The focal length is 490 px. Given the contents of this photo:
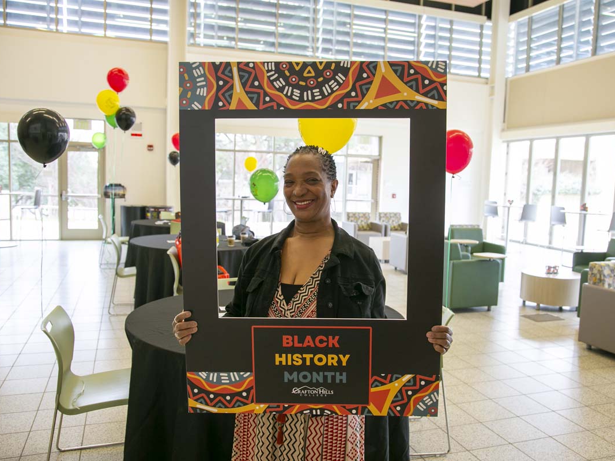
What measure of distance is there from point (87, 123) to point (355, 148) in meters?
6.22

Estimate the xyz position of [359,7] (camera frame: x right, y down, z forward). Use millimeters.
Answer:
(1334, -5730, 12526)

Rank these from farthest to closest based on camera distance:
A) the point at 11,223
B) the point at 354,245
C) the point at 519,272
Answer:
the point at 11,223, the point at 519,272, the point at 354,245

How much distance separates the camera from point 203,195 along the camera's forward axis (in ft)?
3.91

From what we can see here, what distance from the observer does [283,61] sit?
3.85 feet

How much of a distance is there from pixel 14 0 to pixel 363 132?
8.15 metres

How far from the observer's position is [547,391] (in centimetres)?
375

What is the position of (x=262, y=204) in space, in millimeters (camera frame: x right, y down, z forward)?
(-297, -170, 3254)

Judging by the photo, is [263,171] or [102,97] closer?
[263,171]

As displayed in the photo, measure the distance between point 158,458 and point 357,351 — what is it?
150 centimetres

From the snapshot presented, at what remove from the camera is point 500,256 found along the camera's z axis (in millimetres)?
6610

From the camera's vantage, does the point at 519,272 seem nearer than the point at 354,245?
No

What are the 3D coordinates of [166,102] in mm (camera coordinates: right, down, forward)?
(-3272, -2975, 11435)

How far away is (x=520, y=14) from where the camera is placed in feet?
41.5

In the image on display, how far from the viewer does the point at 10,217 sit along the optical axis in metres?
11.1

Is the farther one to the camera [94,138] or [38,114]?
[94,138]

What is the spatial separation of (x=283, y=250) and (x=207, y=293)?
297mm

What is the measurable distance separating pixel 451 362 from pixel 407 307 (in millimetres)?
3438

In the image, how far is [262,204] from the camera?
11.3ft

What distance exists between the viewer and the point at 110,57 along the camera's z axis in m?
11.1

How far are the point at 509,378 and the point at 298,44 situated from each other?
33.6 feet

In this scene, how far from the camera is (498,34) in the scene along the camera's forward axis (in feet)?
42.6

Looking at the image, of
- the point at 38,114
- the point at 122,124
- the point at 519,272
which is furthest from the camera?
the point at 519,272
